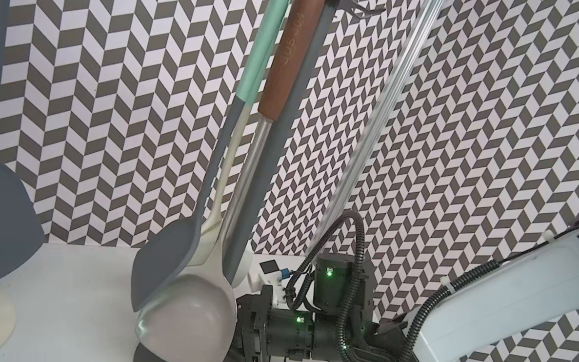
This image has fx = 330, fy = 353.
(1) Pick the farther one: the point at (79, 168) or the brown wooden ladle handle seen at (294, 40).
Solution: Between the point at (79, 168) and the brown wooden ladle handle seen at (294, 40), the more distant from the lens is the point at (79, 168).
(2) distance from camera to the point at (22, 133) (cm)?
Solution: Along the camera's viewing axis, the point at (22, 133) is 44.0 cm out.
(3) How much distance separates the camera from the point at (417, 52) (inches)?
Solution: The camera is separated from the point at (417, 52) by 33.9 in.
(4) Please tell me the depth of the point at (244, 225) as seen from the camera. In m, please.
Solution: The range from the camera to the point at (244, 225) is 0.358 m.
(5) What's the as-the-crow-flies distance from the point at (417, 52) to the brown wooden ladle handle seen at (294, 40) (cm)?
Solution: The point at (417, 52) and the brown wooden ladle handle seen at (294, 40) sit about 63.8 cm from each other.
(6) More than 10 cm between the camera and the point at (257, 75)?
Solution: yes
